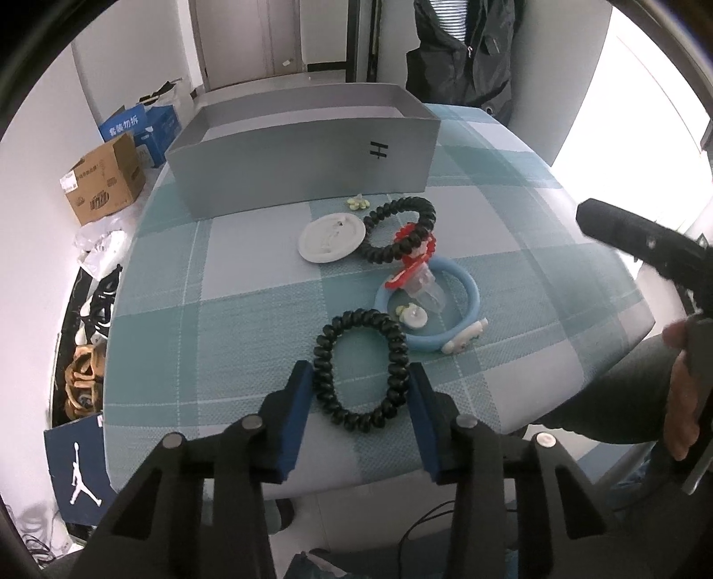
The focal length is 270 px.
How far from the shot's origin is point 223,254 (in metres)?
0.160

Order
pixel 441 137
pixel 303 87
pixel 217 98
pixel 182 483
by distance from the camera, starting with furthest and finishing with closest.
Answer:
pixel 217 98, pixel 441 137, pixel 303 87, pixel 182 483

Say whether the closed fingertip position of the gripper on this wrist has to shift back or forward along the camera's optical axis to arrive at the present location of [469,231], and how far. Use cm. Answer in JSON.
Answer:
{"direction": "forward", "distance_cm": 4.6}

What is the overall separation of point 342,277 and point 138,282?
5.70 inches

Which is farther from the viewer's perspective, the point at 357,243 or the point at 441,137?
the point at 441,137

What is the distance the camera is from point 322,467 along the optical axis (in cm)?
10.3

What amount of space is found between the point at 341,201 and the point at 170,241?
0.132 metres

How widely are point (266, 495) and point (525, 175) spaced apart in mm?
333

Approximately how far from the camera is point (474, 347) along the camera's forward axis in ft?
0.437

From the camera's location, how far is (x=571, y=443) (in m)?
0.480

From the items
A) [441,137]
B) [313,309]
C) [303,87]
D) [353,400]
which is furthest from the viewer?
[441,137]

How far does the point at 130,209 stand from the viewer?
602 mm

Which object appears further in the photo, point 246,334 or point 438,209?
point 438,209

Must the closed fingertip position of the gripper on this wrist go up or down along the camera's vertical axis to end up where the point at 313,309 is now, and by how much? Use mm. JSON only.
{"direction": "up", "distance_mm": 32}

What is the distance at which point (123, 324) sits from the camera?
0.427 feet

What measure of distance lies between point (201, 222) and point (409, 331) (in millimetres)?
165

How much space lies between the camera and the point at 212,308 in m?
0.140

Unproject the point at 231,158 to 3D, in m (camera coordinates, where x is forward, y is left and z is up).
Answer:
(0.141, 0.078, 0.090)

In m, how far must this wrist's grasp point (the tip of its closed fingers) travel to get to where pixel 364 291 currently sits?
0.046

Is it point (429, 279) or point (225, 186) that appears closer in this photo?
point (429, 279)

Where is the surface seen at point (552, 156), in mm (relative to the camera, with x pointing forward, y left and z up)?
(329, -332, 248)

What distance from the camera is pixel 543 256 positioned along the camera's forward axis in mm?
169

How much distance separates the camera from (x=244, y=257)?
0.159 metres

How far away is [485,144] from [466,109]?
0.124 meters

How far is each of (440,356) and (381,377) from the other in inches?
1.25

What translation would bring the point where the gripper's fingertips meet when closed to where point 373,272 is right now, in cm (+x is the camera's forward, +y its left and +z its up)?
(2.5, -0.9, 5.2)

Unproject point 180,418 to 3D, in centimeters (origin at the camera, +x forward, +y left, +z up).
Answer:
(10.8, 8.9, -5.8)
